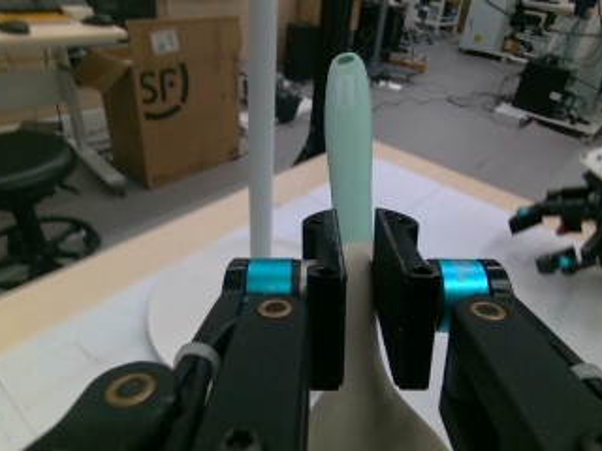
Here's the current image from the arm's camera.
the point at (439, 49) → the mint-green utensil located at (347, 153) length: 562 cm.
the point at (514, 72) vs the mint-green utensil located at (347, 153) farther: The point at (514, 72).
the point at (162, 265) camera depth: 46 cm.
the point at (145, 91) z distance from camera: 157 cm.
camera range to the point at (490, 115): 311 cm.
